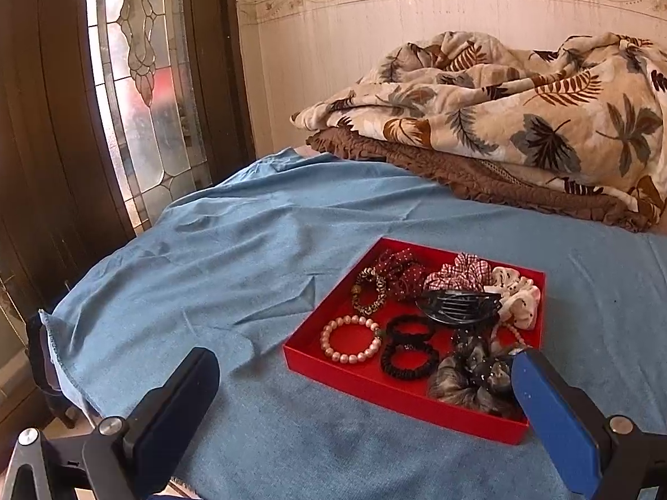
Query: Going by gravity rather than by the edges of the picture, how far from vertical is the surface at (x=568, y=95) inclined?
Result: About 55 degrees.
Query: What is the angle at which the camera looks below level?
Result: About 32 degrees.
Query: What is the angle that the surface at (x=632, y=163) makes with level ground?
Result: About 85 degrees.
